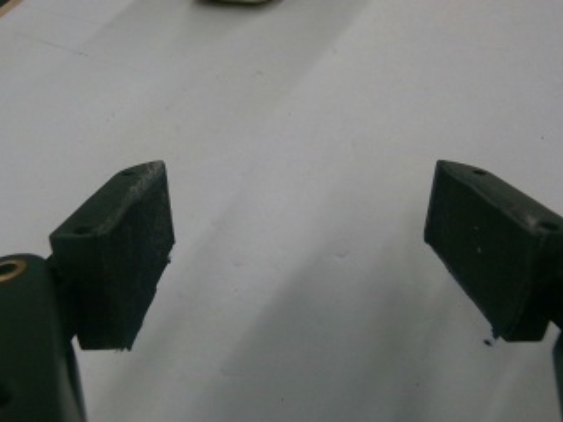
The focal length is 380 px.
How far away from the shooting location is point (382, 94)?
0.529ft

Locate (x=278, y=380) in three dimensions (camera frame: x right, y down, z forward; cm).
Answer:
(-0.1, 5.0, 11.3)

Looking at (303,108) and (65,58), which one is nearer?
(303,108)

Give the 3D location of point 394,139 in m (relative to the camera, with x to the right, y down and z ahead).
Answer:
(0.044, -0.027, 0.147)

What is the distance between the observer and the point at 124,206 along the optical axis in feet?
0.269

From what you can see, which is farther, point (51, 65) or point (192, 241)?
point (51, 65)

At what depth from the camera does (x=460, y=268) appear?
93 millimetres

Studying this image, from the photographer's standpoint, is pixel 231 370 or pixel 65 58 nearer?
pixel 231 370

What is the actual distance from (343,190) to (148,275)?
7.7cm

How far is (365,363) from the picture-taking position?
109 millimetres

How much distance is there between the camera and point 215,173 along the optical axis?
0.535 ft

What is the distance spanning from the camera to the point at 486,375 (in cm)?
9.9

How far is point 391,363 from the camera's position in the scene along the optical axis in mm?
107

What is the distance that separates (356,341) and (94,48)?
250 mm

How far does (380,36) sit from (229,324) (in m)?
0.147

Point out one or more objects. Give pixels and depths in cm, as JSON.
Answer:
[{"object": "white desk", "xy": [329, 106], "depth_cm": 16.6}]

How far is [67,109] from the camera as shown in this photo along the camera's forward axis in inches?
8.69
